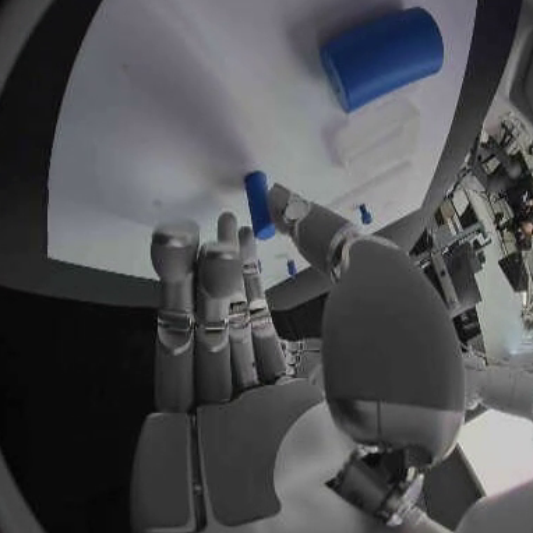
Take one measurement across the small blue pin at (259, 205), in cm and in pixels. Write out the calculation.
Actual size ≈ 4.1 cm
Opposite edges: (254, 172), (265, 238)
Size in pixels = √((265 − 254)² + (238 − 172)²) = 67 px
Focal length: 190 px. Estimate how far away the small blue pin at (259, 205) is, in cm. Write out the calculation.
Depth = focal length × actual size / size in pixels = 190 × 4.1 / 67 = 11.6 cm
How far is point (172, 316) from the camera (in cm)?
6.7
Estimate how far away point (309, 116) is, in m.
0.11
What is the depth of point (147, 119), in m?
0.07
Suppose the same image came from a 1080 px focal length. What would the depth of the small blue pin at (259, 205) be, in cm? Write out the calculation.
Depth = focal length × actual size / size in pixels = 1080 × 4.1 / 67 = 66.1 cm
